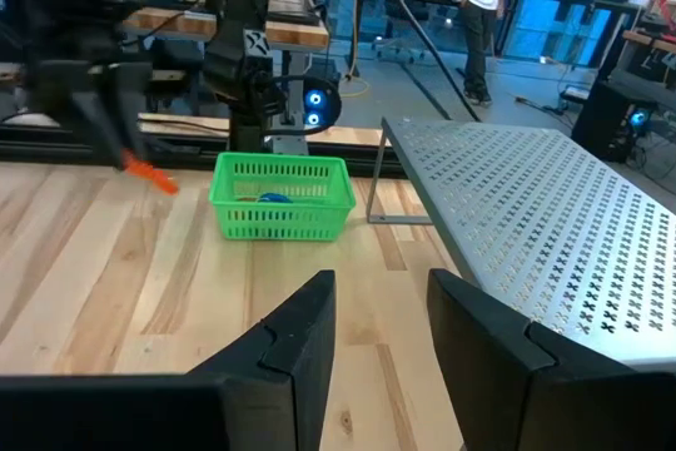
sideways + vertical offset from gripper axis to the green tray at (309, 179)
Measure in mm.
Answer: left 65 mm and down 73 mm
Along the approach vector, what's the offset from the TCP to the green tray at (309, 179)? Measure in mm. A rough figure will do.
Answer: around 413 mm
